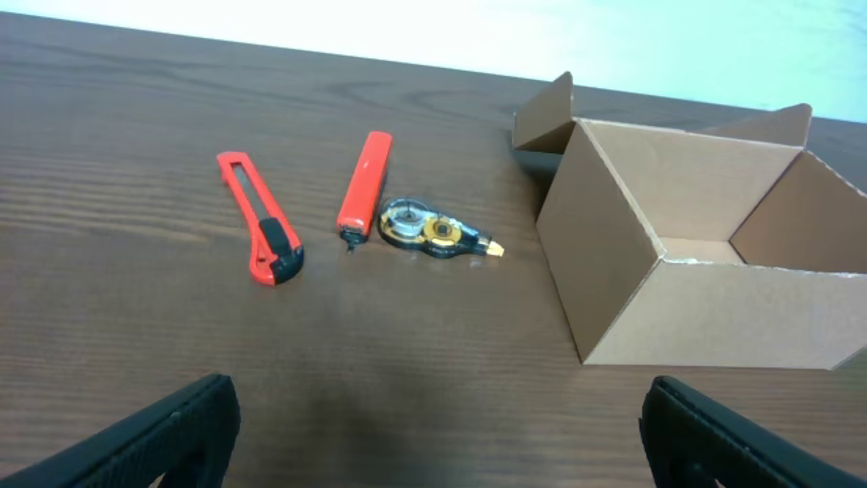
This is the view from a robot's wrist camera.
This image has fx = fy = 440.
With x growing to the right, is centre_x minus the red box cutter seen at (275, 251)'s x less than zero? no
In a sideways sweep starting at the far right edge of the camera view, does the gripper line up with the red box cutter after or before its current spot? after
